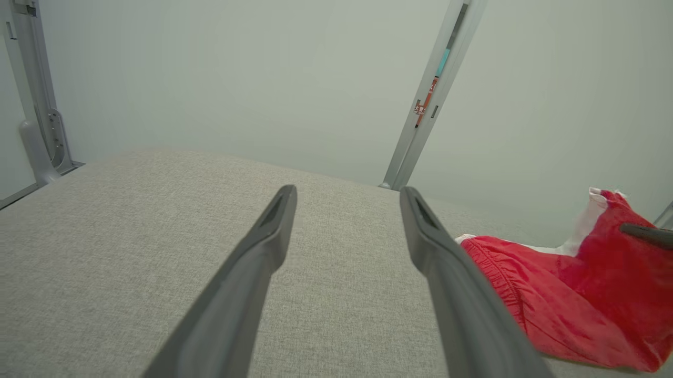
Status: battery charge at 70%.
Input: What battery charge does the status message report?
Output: The status message reports a battery charge of 70%.
Input: whats closer to the camera the point at (241, 287) or the garment @ (573, 299)
Output: point at (241, 287)
Input: i need the depth for the point at (605, 51)
[centimetres]
Output: 62.4
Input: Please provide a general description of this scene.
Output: A broad, grey, textured surface extends towards pale walls with metal framing. Two dark gripper fingers reach in from the bottom of the view, and a red and white cloth item lies to one side, where a dark, slender object meets it.
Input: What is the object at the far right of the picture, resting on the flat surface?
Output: It is a piece of red and white fabric that appears to be a garment.
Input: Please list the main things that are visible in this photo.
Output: Gripper fingers, red and white cloth, grey surface, metal framing, pale walls
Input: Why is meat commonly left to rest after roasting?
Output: Resting allows the juices to redistribute, so that the meat remains moist when it is carved.
